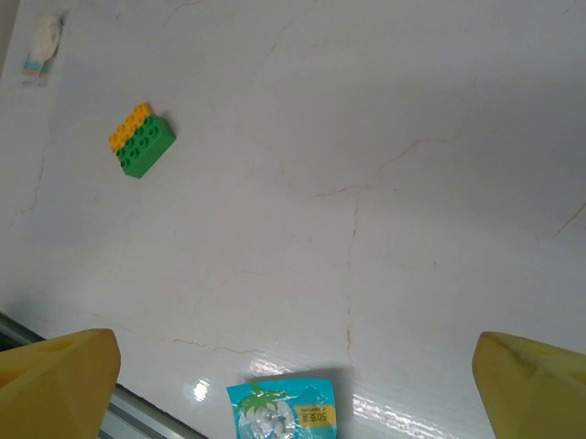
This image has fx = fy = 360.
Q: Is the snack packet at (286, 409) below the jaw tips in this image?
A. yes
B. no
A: A. yes
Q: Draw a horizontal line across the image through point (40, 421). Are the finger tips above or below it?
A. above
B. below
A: A. above
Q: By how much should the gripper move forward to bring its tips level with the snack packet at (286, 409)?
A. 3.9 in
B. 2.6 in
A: A. 3.9 in
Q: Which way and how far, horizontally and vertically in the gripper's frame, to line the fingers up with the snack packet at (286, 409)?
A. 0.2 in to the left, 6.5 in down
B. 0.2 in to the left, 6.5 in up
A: A. 0.2 in to the left, 6.5 in down
